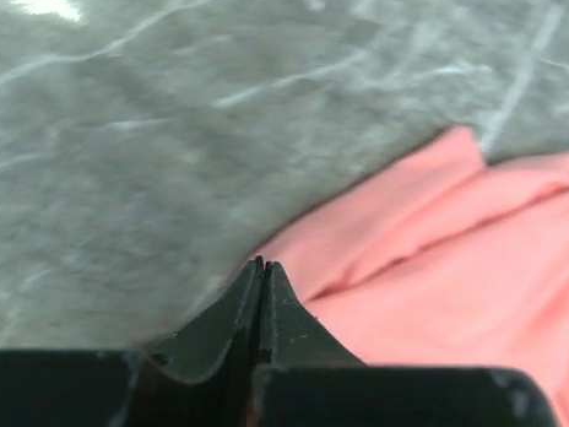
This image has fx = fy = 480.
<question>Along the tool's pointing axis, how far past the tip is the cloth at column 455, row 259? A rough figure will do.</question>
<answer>about 3 in</answer>
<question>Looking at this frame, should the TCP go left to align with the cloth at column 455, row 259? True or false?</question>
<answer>false</answer>
